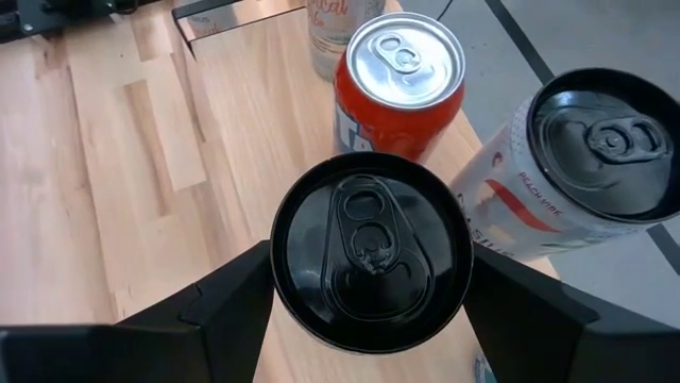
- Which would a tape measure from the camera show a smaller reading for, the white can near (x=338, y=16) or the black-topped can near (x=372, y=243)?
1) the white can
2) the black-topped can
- 2)
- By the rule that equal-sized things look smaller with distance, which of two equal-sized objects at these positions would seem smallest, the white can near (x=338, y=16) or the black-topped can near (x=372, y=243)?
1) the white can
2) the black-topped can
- 1)
